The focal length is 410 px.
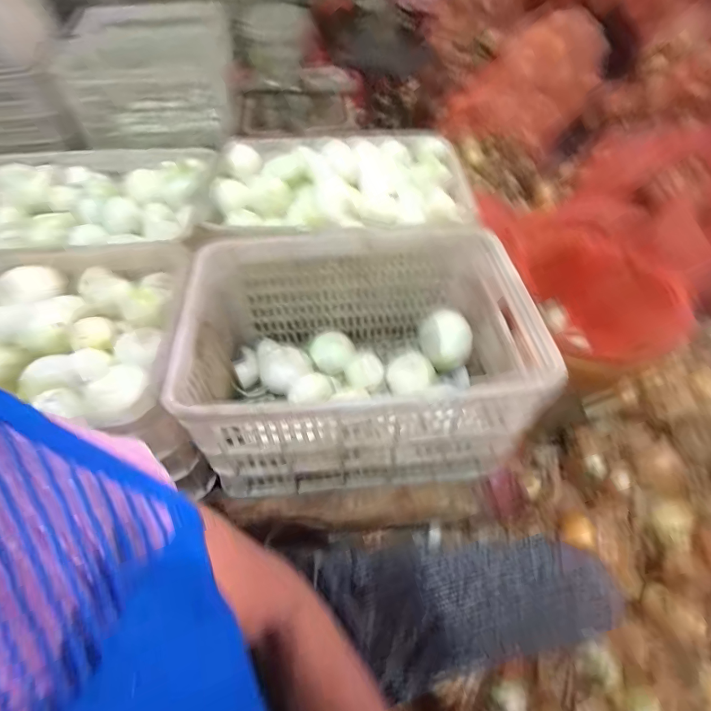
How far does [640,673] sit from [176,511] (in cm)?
82.5

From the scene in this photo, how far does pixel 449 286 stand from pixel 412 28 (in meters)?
2.135

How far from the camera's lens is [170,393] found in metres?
0.510

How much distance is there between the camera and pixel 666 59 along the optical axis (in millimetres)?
1339

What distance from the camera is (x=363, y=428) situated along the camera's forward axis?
0.572 m

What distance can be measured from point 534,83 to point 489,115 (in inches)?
6.82

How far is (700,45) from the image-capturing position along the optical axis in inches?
50.45

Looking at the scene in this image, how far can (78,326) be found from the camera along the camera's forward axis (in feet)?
1.917

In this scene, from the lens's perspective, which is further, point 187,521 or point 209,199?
point 209,199

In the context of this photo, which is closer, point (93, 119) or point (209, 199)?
point (209, 199)

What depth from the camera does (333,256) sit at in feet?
2.528

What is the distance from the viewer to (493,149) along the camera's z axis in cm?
139.9

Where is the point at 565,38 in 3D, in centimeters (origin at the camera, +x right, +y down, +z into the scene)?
(72.4, -109.3, 140.5)

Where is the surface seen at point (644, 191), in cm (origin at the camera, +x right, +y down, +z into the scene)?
(73.4, -41.6, 103.4)

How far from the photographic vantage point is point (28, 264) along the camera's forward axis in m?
0.692

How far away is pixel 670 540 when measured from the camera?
27.36 inches

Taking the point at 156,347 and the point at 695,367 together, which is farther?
the point at 695,367

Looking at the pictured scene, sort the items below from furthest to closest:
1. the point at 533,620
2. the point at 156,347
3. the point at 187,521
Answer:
the point at 156,347
the point at 533,620
the point at 187,521

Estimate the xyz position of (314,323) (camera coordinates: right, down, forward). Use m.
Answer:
(-0.089, -0.070, 0.885)

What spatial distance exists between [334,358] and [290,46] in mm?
1871

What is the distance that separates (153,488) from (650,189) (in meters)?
1.276

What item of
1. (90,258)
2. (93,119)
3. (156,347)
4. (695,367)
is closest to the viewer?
(156,347)

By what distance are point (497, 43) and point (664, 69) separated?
60.5 centimetres
